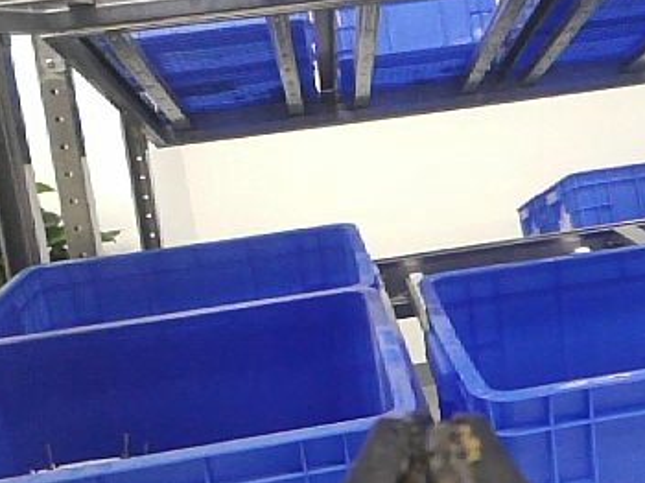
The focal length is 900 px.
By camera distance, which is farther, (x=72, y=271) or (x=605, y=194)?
(x=605, y=194)

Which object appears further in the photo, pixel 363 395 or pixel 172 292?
pixel 172 292

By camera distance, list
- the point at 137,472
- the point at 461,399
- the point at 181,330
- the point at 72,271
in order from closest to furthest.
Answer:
the point at 137,472
the point at 461,399
the point at 181,330
the point at 72,271

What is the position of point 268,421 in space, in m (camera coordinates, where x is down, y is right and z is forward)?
(0.183, -0.055, 0.928)

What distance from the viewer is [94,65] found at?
1.834 meters

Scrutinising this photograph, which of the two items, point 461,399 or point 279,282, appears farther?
point 279,282

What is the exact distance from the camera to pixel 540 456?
0.618 m

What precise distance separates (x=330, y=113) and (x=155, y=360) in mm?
1699

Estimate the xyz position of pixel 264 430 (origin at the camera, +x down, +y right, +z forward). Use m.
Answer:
(0.193, -0.059, 0.929)

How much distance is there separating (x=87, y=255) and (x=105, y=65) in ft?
1.341

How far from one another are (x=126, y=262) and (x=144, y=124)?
3.846 feet

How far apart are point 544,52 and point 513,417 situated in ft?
5.827

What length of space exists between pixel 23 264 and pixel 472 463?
1.371 metres

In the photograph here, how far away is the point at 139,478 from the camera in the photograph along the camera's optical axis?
1.983 ft

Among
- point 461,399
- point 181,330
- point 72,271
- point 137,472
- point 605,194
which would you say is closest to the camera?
point 137,472

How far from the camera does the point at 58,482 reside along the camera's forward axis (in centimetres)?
60.2

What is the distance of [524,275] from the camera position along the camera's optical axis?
0.908 meters

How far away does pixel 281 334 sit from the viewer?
0.910m

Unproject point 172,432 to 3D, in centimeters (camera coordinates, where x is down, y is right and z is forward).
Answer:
(19.2, -14.9, 92.8)

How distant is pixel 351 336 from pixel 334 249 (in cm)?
31.6

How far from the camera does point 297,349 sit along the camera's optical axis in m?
0.913

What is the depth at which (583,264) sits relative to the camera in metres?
0.907

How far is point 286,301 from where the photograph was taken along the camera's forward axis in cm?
90.3
